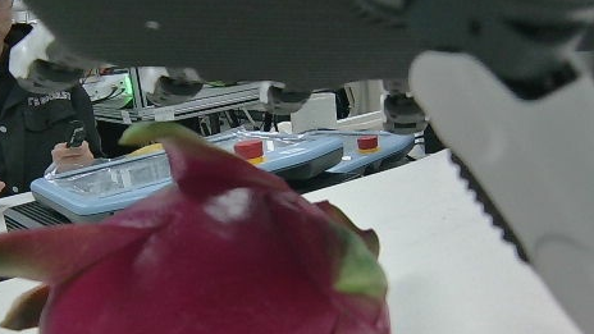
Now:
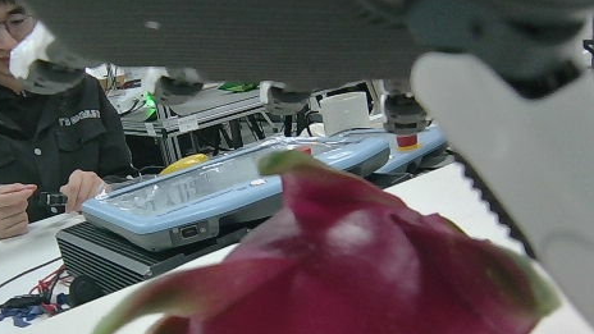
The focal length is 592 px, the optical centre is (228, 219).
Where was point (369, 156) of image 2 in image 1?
[321, 154]
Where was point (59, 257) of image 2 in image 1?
hidden
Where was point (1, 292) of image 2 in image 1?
out of view
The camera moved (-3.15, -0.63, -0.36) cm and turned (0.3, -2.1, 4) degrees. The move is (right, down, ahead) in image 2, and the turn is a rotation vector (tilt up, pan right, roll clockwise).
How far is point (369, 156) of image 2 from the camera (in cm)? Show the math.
In image 1: (321, 154)
Lens distortion: small
Corrected for the turn = (321, 154) rotated by (-0.3, 2.1, -4) degrees = (339, 150)
Disparity in x = 339 − 369 = -30 px
Pixels from centre = 339 − 228 = 111 px
Depth = (focal length × move right − pixels from centre × move ahead) / disparity = (592 × (-3.15) − 111 × (-0.36)) / (-30) = (-1864.8 − (-39.96)) / (-30) = -1824.84 / (-30) = 60.8 cm
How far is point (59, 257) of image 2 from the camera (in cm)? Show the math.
In image 1: hidden, so can't triangulate
Estimated depth ≈ 83.0 cm
